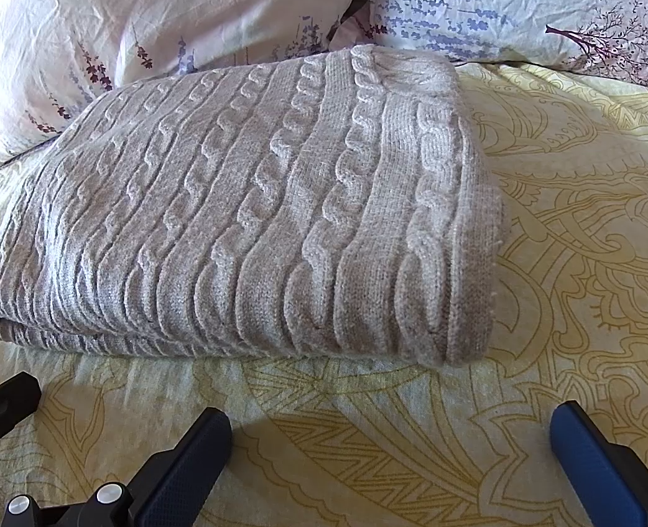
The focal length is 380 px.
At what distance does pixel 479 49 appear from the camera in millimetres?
272

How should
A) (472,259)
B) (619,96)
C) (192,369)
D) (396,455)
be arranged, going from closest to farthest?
(472,259)
(396,455)
(192,369)
(619,96)

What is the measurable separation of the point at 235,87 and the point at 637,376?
8.53 inches

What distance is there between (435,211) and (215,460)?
3.53 inches

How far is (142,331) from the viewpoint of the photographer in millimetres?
105

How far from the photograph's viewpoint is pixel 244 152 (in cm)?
13.5

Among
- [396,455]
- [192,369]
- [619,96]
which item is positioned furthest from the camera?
[619,96]

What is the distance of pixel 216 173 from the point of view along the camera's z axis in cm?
13.0

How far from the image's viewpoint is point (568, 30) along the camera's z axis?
0.224 m

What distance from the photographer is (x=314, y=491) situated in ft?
0.310

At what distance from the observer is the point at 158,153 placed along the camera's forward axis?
14.5 cm

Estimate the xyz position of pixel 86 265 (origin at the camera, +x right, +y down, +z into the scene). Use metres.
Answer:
(-0.079, -0.001, 0.109)

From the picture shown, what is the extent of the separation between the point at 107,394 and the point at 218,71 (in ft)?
0.571

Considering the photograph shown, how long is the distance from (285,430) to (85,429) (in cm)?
8.3

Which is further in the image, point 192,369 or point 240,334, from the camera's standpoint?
point 192,369

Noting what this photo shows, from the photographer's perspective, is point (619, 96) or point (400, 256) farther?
point (619, 96)

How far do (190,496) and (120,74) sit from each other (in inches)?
14.00

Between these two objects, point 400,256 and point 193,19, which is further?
point 193,19

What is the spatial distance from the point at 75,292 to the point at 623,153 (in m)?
0.299

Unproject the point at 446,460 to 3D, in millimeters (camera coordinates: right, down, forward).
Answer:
(33, 55, 94)

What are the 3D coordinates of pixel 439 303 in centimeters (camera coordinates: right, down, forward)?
(2.3, 0.8, 7.5)

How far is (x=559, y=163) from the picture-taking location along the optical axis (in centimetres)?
18.3

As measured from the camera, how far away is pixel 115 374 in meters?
0.132
